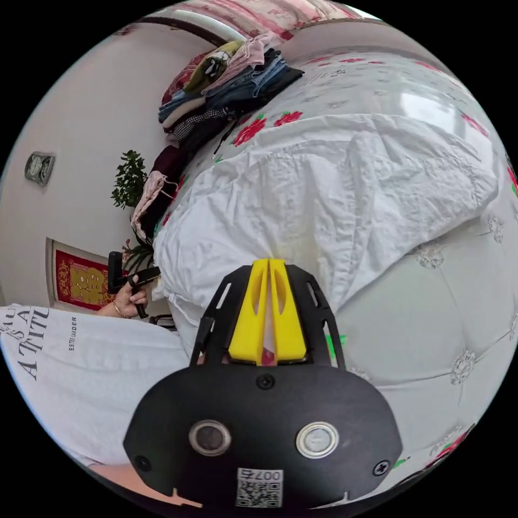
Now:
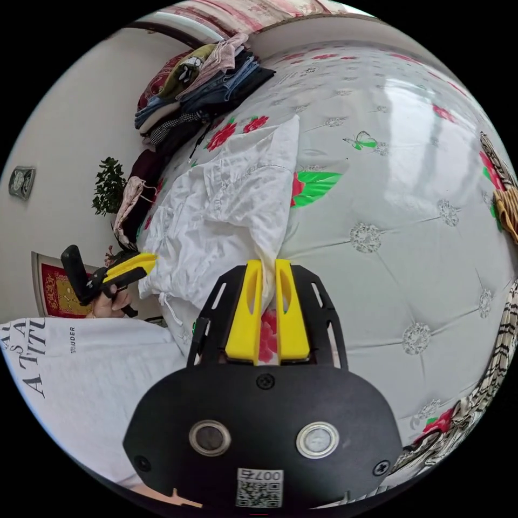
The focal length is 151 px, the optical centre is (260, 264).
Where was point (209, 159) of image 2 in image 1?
[235, 154]
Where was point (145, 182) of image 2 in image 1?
[166, 177]
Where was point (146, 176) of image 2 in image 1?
[168, 172]
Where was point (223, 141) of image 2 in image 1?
[251, 135]
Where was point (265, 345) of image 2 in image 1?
hidden
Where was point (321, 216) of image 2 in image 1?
[377, 219]
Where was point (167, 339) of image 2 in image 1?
[174, 345]
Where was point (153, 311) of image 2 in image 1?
[163, 309]
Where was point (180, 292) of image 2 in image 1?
[194, 297]
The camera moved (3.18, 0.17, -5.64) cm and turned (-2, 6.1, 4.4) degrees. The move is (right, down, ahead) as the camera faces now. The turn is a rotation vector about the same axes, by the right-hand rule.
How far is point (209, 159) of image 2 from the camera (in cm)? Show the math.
Match in image 1: (235, 154)
Lens distortion: too large to triangulate
Depth by eye ≈ 52.9 cm
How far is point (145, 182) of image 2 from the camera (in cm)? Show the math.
Match in image 1: (166, 177)
Lens distortion: too large to triangulate
Depth by eye ≈ 83.8 cm
